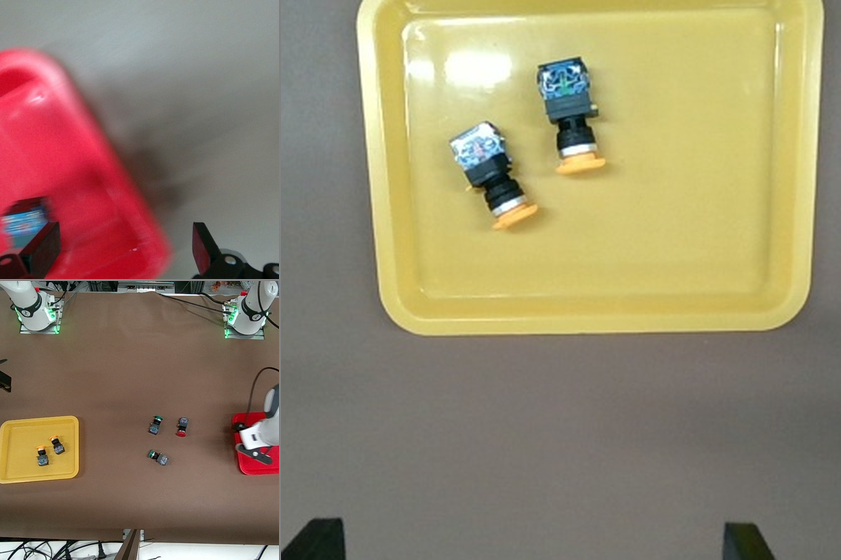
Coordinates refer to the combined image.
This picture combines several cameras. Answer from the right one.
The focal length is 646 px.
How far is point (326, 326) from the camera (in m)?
0.54
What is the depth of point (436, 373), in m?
0.54
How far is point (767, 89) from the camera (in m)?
0.49
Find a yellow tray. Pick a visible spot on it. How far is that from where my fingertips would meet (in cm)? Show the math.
Where the fingertips would meet: pixel (540, 537), depth ≈ 16.4 cm
Yellow tray: pixel (596, 311), depth ≈ 51.4 cm
Forward = object depth − fingertip depth = 51.4 − 16.4 = 35.0 cm
Right of the fingertips ≈ 2.1 cm
Down from the fingertips ≈ -5.3 cm
Distance = √(forward² + right² + down²) = √(35.0² + 2.1² + (-5.3)²) = 35.5 cm
